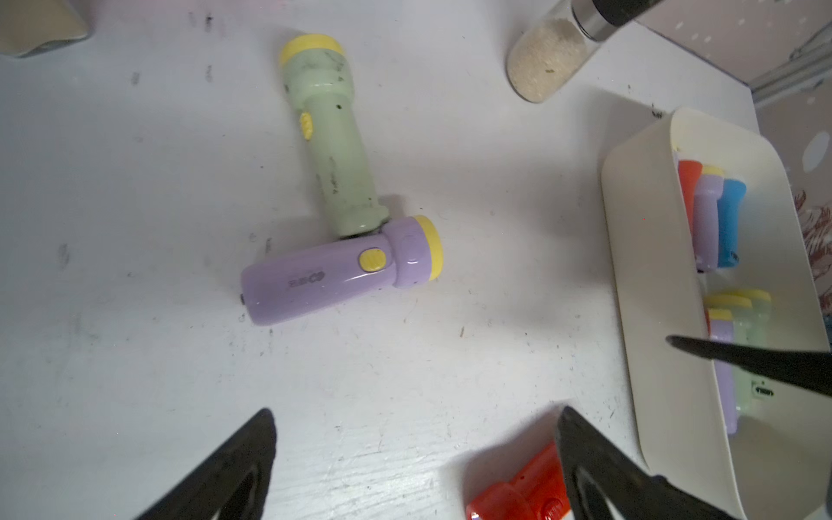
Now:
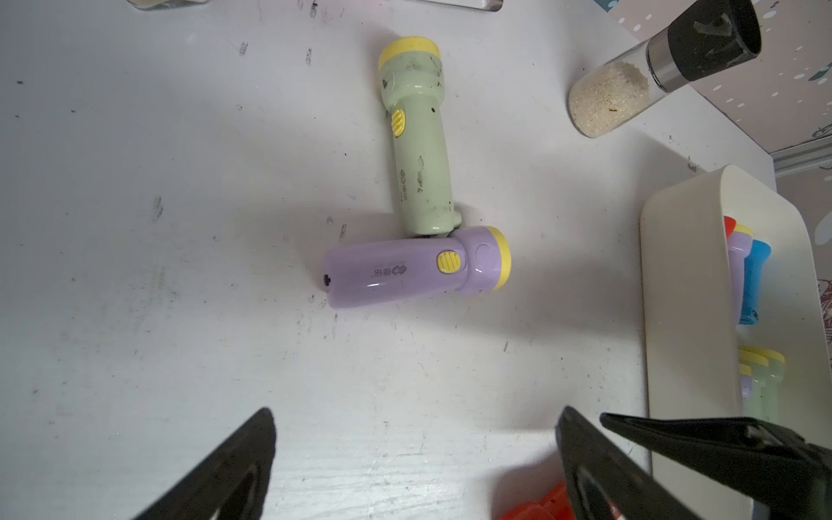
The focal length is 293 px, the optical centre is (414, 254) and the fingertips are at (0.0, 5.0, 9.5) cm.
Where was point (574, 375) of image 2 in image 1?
[542, 349]
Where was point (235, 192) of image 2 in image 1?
[144, 225]
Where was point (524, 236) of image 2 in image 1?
[471, 216]
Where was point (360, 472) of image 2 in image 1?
[315, 480]
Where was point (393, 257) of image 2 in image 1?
[309, 265]
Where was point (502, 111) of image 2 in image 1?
[433, 91]
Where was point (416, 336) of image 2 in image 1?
[362, 337]
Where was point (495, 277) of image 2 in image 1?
[427, 267]
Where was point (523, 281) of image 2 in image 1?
[474, 263]
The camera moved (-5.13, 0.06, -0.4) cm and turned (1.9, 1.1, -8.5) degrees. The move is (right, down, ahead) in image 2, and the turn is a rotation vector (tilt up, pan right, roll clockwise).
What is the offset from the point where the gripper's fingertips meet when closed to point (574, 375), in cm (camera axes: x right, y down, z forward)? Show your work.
Match in image 1: (542, 349)
Lens distortion: small
Corrected for the turn = (542, 349) rotated by (-1.9, -1.1, 8.5) degrees = (521, 377)
Parallax in x = 521 - 574 = -53 px
Pixels from centre = 521 - 414 = 107 px
Depth = (focal length × move right - pixels from centre × move ahead) / parallax = (293 × (-5.13) - 107 × (-0.4)) / (-53) = (-1503.09 - (-42.8)) / (-53) = -1460.29 / (-53) = 27.6 cm
Right of the camera ≈ 15.2 cm
Down from the camera ≈ 10.7 cm
From the fingertips = (right, down, depth) - fingertips = (15.2, 10.7, 27.6) - (0.0, 5.0, 9.5) = (15.2, 5.7, 18.1) cm
Would closing now pinch that exact spot? no
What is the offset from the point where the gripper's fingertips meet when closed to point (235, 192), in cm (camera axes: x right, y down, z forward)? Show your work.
Match in image 1: (144, 225)
Lens distortion: small
Corrected for the turn = (144, 225) rotated by (-1.9, -1.1, 8.5) degrees = (142, 194)
Parallax in x = 142 - 235 = -93 px
Pixels from centre = 142 - 414 = -272 px
Depth = (focal length × move right - pixels from centre × move ahead) / parallax = (293 × (-5.13) - (-272) × (-0.4)) / (-93) = (-1503.09 - 108.8) / (-93) = -1611.89 / (-93) = 17.3 cm
Right of the camera ≈ -10.6 cm
Down from the camera ≈ -3.4 cm
From the fingertips = (right, down, depth) - fingertips = (-10.6, -3.4, 17.3) - (0.0, 5.0, 9.5) = (-10.6, -8.4, 7.8) cm
Would closing now pinch that exact spot? no
